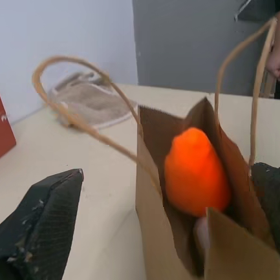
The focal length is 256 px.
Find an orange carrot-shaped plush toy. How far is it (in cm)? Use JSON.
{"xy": [196, 173], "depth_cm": 19.2}
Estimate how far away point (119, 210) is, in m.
0.350
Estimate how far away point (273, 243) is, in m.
0.087
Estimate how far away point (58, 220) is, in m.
0.073
